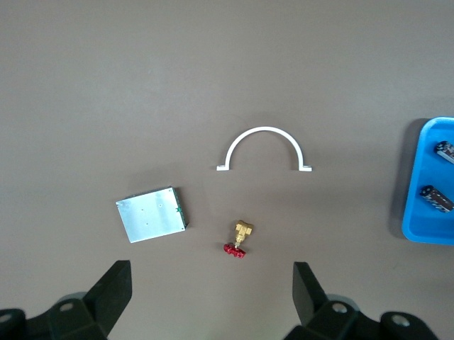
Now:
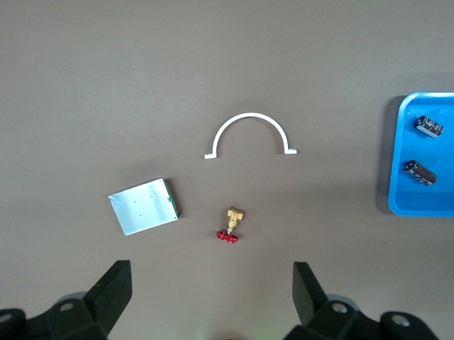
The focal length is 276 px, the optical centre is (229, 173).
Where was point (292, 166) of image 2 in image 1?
[306, 183]
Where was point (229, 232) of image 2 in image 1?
[236, 246]
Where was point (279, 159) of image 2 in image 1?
[293, 175]
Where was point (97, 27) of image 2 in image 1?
[115, 30]
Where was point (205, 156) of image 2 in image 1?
[217, 168]
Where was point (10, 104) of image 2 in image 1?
[23, 102]
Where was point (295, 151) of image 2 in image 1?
[310, 169]
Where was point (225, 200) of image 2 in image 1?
[234, 213]
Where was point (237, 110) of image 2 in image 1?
[254, 122]
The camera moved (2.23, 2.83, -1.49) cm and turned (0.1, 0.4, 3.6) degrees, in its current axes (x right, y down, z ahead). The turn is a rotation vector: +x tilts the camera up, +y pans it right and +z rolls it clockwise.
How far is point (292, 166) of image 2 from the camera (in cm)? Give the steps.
Match in image 1: (306, 183)
Lens distortion: small
Without the rotation = (306, 183) rotated by (-0.1, -0.4, -3.6) degrees = (304, 179)
Shift in y = 179 - 166 = 13 px
Pixels from centre = 179 - 173 = 6 px
Depth = (focal length × move down - pixels from centre × move ahead) / shift = (276 × 2.83 - 6 × (-1.49)) / 13 = (781.08 - (-8.94)) / 13 = 790.02 / 13 = 60.8 cm
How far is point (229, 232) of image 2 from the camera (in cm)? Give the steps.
Match in image 1: (236, 246)
Lens distortion: small
Without the rotation = (236, 246) rotated by (-0.1, -0.4, -3.6) degrees = (239, 246)
Shift in y = 246 - 232 = 14 px
Pixels from centre = 246 - 173 = 73 px
Depth = (focal length × move down - pixels from centre × move ahead) / shift = (276 × 2.83 - 73 × (-1.49)) / 14 = (781.08 - (-108.77)) / 14 = 889.85 / 14 = 63.6 cm
